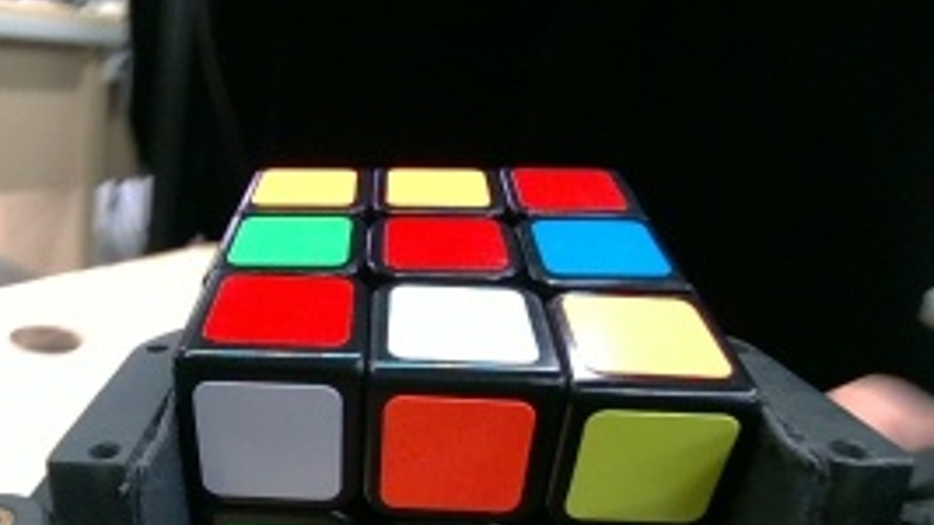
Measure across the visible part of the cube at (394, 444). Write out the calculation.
True span ≈ 6.2 cm
Endpoints: (183, 444), (743, 444)
Apparent span = 743 − 183 = 560 px
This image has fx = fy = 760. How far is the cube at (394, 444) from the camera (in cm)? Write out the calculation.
Depth = focal length × true span ÷ apparent span = 760 × 6.2 ÷ 560 = 8.4 cm
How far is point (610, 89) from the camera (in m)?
1.12
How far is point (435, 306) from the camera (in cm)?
8.9
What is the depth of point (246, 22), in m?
1.41
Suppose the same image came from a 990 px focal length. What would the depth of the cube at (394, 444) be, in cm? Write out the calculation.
Depth = focal length × true span ÷ apparent span = 990 × 6.2 ÷ 560 = 11.0 cm
